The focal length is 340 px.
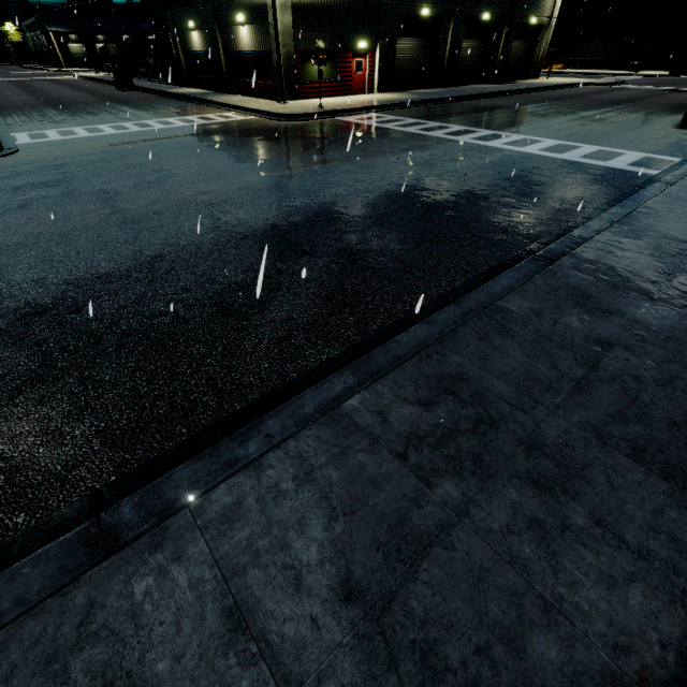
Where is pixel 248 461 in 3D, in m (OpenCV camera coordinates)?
(-0.73, 0.90, 2.63)

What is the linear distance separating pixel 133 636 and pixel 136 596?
190 mm

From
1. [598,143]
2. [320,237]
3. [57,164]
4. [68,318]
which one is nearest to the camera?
[68,318]

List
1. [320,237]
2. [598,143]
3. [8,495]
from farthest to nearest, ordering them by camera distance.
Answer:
[598,143]
[320,237]
[8,495]

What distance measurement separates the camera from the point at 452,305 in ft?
13.9

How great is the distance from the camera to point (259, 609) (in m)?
1.95

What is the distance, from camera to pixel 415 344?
3678 millimetres

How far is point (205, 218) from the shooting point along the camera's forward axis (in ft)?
23.8

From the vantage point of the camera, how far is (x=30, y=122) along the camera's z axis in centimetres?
1714

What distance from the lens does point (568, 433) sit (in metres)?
2.85

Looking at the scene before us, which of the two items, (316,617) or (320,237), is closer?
(316,617)

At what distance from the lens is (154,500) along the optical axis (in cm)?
240

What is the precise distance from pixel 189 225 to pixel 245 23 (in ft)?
76.9

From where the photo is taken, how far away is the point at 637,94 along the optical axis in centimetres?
2681

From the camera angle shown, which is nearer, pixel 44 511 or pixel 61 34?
pixel 44 511

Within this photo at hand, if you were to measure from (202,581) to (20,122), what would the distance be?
24.8 meters

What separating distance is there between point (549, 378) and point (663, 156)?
13480 mm

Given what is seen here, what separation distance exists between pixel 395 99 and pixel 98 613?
27.4 meters

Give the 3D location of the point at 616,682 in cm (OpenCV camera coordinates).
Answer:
(137, 170, 172)

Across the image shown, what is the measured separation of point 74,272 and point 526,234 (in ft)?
26.0

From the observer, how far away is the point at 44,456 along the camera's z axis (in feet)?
9.81

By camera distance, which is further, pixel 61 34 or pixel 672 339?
pixel 61 34

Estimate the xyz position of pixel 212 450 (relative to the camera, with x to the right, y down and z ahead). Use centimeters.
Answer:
(-104, 84, 271)
